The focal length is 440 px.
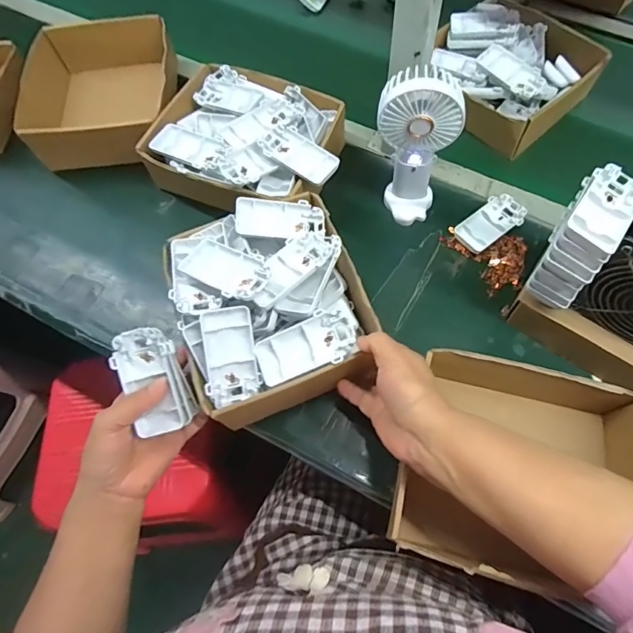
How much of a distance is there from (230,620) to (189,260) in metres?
0.308

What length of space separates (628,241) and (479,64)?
0.379 metres

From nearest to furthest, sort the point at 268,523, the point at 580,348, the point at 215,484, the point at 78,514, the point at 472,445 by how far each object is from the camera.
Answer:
the point at 472,445, the point at 78,514, the point at 580,348, the point at 268,523, the point at 215,484

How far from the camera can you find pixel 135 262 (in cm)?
57.2

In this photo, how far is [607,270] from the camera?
1.233 feet

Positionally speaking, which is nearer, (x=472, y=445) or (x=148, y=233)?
(x=472, y=445)

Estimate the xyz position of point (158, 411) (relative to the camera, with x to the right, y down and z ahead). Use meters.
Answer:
(-0.142, 0.087, 0.418)

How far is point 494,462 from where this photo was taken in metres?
0.301

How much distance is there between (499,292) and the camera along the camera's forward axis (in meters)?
0.517

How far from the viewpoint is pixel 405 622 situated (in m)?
0.280

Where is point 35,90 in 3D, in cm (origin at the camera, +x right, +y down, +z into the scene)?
(-40.2, -32.9, 67.3)

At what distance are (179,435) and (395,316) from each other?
26.4 cm

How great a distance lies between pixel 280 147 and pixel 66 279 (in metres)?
0.307

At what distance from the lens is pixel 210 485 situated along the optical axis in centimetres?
74.4

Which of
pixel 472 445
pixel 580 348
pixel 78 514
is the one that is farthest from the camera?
pixel 580 348

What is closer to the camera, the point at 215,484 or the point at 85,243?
the point at 85,243

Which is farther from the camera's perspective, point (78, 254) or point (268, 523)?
point (78, 254)

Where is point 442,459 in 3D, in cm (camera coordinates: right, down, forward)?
(9.2, 10.3, 31.3)

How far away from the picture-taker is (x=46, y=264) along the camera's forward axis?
23.01 inches

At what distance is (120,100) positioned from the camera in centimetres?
69.5

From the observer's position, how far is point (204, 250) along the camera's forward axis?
459 mm

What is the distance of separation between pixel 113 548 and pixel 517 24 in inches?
31.10

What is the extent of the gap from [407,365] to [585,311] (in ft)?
0.770
